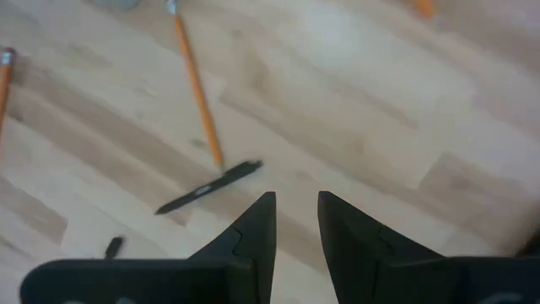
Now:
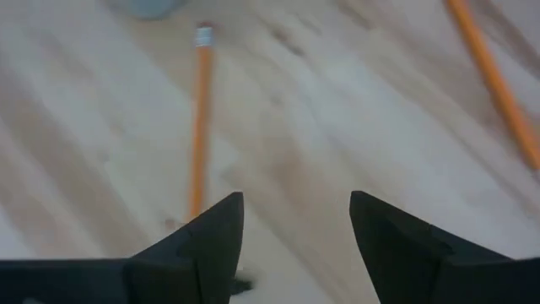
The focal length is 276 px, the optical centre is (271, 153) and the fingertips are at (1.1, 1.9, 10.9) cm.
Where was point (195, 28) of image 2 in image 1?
[166, 2]
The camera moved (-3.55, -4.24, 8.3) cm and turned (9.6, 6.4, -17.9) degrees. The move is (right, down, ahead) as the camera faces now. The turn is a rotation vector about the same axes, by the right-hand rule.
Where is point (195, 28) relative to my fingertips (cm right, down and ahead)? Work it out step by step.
Same point in image 1: (166, 2)
Lens distortion: small, but the point shifts too little to triangulate reliably
Depth by eye ≈ 20.3 cm
Right of the camera ≈ -5.7 cm
Down from the camera ≈ -9.3 cm
Offset = (right, down, depth) − fingertips = (-5.7, -9.3, 20.3) − (1.1, 1.9, 10.9) = (-6.8, -11.2, 9.4) cm
Between the fingers? no
